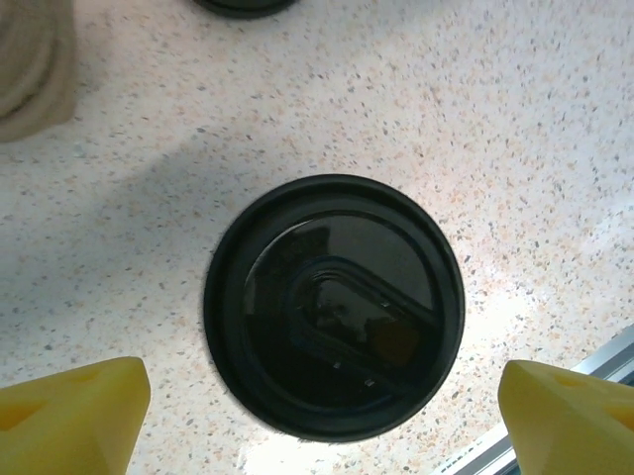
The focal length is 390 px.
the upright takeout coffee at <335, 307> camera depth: 11.7 centimeters
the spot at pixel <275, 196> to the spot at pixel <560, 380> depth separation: 4.9 centimeters
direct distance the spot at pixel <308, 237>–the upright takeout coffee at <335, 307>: 2.3 centimeters
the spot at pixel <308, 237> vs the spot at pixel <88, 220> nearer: the spot at pixel <308, 237>
